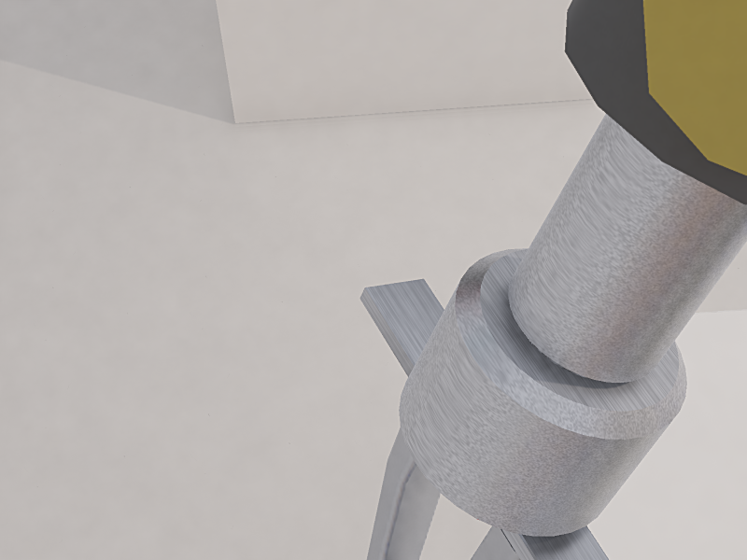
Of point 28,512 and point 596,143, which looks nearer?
point 596,143

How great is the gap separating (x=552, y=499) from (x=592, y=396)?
0.106ft

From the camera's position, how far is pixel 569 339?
1.003ft

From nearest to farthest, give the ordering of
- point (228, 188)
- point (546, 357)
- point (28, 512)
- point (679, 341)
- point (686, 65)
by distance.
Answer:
point (686, 65), point (546, 357), point (679, 341), point (28, 512), point (228, 188)

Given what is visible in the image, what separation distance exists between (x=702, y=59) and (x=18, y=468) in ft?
5.096

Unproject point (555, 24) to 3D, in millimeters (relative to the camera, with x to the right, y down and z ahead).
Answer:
(256, -360, 1810)

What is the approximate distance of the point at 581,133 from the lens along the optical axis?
6.331 feet

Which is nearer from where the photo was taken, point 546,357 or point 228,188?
point 546,357

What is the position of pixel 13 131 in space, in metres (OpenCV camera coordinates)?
(-0.544, -0.225, 1.939)

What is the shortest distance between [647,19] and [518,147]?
67.84 inches

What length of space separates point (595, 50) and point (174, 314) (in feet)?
5.089

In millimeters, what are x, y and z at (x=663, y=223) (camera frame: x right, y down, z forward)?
(63, -12, 278)

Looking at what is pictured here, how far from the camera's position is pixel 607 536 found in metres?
0.713

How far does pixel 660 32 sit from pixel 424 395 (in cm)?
14.6

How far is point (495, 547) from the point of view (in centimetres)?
35.3

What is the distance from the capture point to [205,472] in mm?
1651

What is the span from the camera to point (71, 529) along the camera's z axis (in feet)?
5.290

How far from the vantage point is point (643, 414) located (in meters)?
0.314

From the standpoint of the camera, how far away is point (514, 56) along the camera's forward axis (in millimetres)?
1861

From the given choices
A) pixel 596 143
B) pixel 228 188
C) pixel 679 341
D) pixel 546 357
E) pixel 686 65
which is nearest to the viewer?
pixel 686 65

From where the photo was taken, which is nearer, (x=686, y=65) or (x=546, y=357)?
(x=686, y=65)

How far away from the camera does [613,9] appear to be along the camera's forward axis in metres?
0.253

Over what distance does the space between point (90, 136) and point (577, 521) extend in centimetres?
168.9
